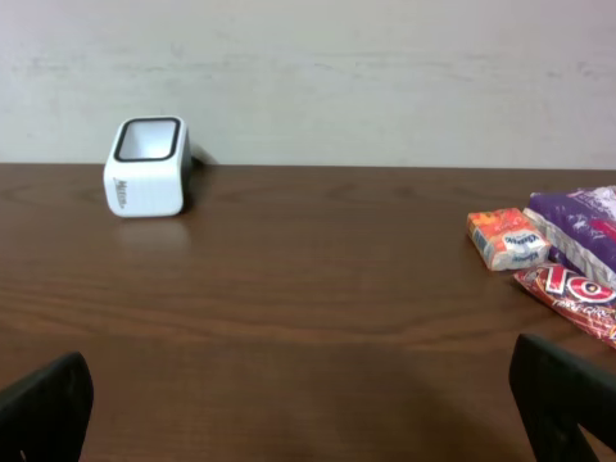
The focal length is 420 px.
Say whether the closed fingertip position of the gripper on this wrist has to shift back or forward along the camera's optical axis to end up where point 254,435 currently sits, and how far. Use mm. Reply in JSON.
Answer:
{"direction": "forward", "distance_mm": 161}

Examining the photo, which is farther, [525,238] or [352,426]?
[525,238]

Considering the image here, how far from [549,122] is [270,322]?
47.6 cm

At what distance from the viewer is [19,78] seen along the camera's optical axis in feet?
1.849

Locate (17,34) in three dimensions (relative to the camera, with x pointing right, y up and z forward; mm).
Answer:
(-388, 263, 533)

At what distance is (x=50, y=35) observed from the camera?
0.532 m

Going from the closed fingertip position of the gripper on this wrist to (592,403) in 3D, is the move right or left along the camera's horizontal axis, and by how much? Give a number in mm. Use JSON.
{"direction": "right", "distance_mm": 52}

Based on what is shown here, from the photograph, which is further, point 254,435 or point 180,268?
point 180,268

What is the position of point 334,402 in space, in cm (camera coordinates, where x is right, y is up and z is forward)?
(1.7, -11.4, 27.7)

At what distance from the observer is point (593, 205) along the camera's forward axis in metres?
0.389

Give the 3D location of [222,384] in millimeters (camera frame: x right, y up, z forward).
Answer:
(-60, -107, 288)

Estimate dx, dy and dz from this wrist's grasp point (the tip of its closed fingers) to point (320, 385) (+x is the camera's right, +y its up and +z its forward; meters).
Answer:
(0.013, -0.072, 0.193)

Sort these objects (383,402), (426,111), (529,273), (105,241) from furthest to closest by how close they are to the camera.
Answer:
(426,111) → (105,241) → (529,273) → (383,402)

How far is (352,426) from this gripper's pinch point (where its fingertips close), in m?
0.192

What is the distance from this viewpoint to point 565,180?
573mm

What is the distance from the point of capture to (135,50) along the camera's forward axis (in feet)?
1.768

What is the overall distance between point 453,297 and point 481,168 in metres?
0.302

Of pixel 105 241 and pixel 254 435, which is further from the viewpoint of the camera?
pixel 105 241

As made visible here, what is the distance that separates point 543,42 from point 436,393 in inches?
18.10

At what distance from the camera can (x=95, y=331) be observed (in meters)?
0.329

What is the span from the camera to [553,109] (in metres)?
0.560

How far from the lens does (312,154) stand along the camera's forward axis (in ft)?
1.986

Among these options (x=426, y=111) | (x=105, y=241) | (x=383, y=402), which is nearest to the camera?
(x=383, y=402)

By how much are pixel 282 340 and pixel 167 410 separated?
3.80 inches

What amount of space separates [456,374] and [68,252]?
386mm

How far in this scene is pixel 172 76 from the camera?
55.5 centimetres

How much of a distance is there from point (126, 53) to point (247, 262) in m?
0.349
